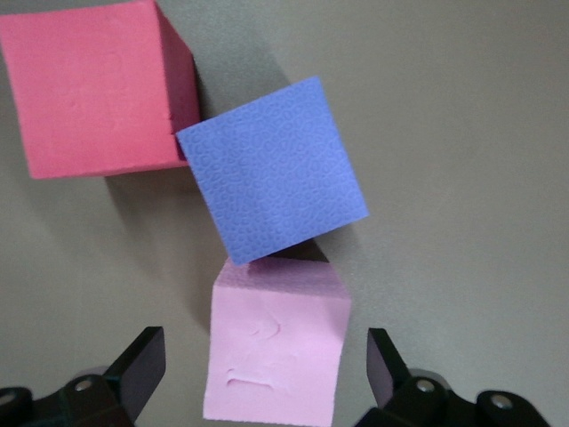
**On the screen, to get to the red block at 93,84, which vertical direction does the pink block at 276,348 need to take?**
Up

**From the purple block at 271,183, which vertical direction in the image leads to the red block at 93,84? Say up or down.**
Up

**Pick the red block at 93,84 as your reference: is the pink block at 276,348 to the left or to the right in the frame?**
Right

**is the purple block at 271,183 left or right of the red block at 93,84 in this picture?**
Right

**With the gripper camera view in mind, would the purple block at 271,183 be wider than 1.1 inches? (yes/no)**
Yes

